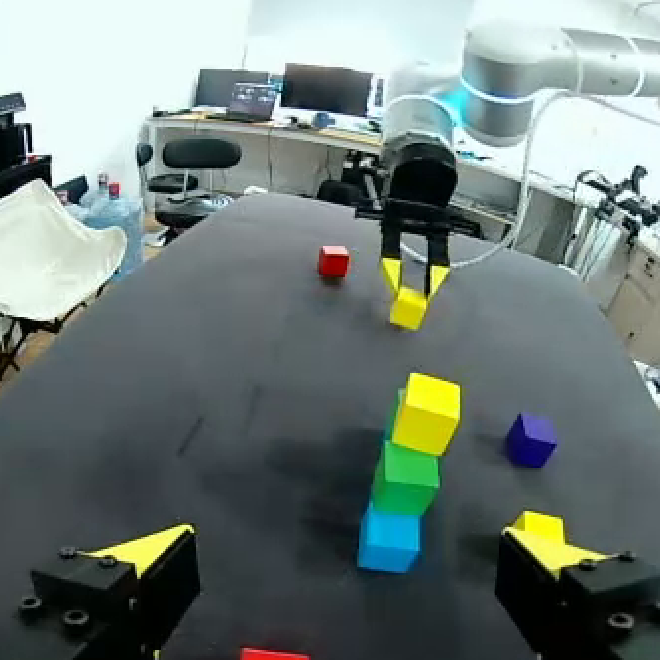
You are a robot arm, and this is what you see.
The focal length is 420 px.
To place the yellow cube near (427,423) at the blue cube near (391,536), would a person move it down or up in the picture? Down
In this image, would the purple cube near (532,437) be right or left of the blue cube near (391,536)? Right
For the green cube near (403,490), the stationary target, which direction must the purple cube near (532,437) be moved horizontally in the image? Left
